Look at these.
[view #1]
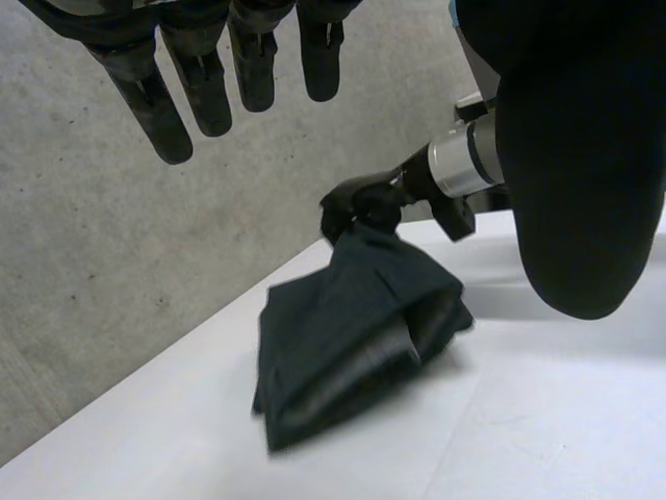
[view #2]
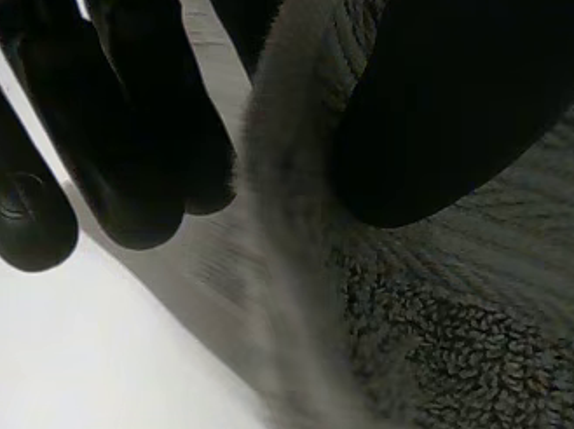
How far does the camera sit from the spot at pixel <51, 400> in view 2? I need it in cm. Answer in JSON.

{"value_cm": 30}

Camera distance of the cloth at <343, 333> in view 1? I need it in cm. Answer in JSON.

{"value_cm": 37}

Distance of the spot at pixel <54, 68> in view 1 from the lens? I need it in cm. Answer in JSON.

{"value_cm": 60}

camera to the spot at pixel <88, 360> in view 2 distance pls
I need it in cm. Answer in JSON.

{"value_cm": 29}

